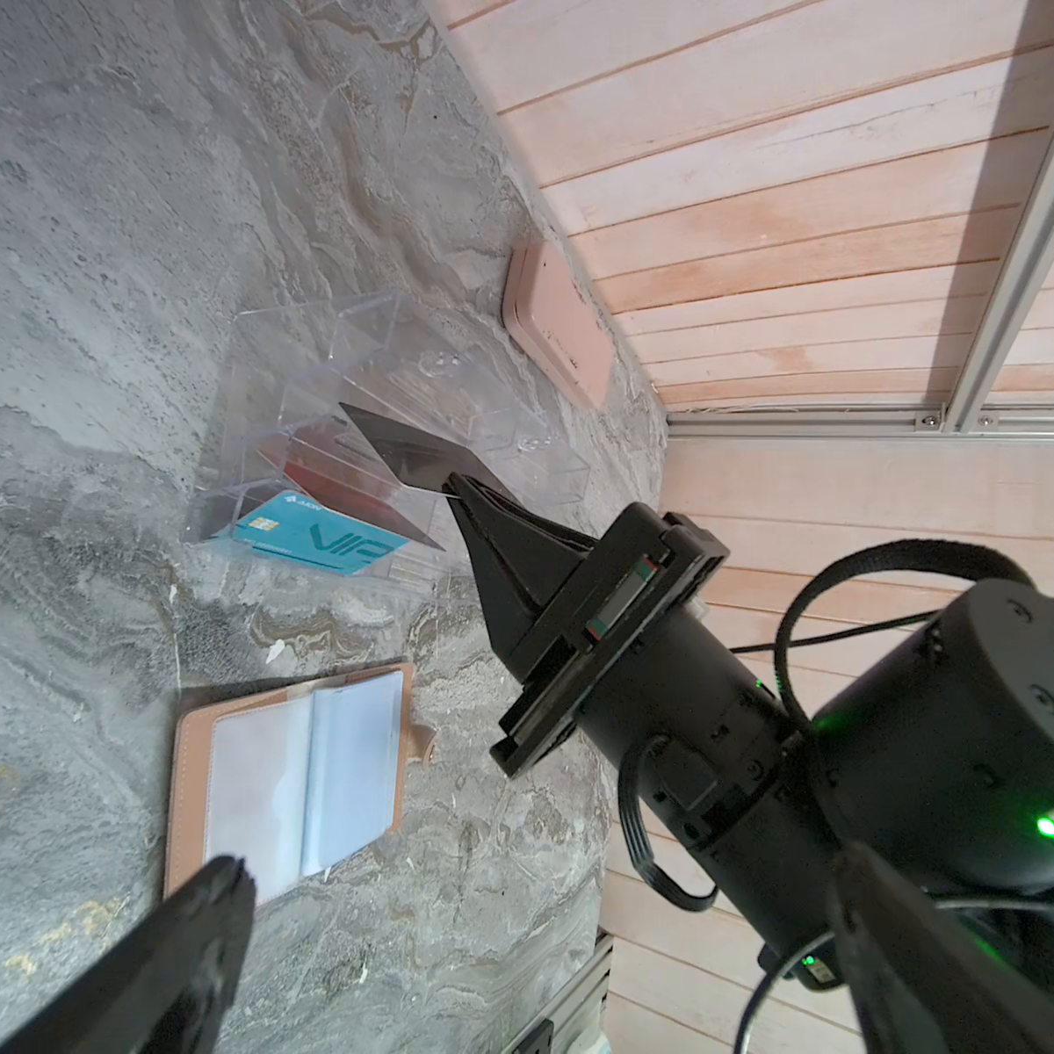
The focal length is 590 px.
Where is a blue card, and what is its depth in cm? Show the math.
Pixel: (313, 543)
Edges: (249, 514), (390, 552)
Apparent size = sqrt((390 - 249)^2 + (552 - 514)^2) = 146 px
Actual size ≈ 7.1 cm
Distance = focal length * actual size / apparent size = 590 * 7.1 / 146 = 28.7 cm
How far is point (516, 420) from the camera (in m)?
0.489
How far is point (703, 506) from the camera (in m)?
0.905
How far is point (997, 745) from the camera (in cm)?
12.5
